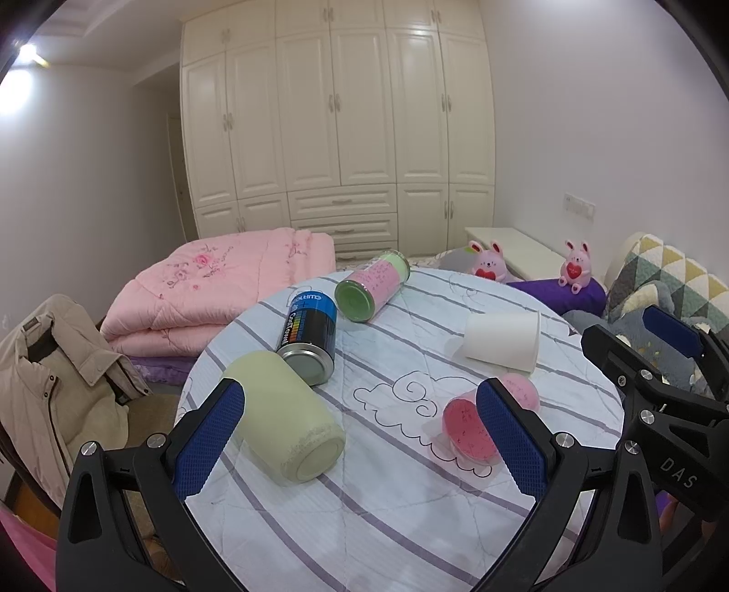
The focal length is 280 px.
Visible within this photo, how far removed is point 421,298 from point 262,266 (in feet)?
2.715

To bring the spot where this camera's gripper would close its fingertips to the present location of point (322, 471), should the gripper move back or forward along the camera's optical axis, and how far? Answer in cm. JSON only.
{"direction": "forward", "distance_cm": 6.6}

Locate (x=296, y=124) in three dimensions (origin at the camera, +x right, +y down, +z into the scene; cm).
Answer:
(-43.8, -123.9, 165.5)

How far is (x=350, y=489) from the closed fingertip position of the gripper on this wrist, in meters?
0.129

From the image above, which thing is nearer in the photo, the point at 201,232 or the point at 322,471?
the point at 322,471

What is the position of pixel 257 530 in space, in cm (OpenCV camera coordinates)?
(-7.7, 17.3, 14.8)

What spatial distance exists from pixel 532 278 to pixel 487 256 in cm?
51.3

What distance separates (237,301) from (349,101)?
160.8cm

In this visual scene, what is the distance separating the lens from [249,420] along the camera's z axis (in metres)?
0.192

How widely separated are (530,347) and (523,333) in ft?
0.057

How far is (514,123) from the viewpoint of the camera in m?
1.407

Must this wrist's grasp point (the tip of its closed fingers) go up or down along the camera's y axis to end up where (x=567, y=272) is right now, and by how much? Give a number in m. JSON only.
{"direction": "up", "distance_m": 0.127}

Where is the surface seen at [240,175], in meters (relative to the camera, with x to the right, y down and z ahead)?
(-0.874, -0.927, 1.803)

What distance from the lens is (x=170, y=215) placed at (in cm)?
284.0

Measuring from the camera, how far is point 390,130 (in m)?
1.707

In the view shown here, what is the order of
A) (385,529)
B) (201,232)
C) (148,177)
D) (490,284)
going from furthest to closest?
(148,177) > (201,232) > (490,284) > (385,529)

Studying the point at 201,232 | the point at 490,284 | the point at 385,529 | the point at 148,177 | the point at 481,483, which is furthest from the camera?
the point at 148,177

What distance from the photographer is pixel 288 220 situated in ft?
6.532

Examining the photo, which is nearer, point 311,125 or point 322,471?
point 322,471

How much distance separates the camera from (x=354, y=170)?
1.842 meters

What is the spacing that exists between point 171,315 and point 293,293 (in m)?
0.598

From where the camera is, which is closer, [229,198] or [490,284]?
[490,284]

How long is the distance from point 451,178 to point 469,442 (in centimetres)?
205.9

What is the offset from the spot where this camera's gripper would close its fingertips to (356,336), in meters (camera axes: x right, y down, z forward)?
(-0.003, 0.013, 0.245)

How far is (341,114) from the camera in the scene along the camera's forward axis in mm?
1641

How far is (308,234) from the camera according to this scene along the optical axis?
5.230 feet

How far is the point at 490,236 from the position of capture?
1549 millimetres
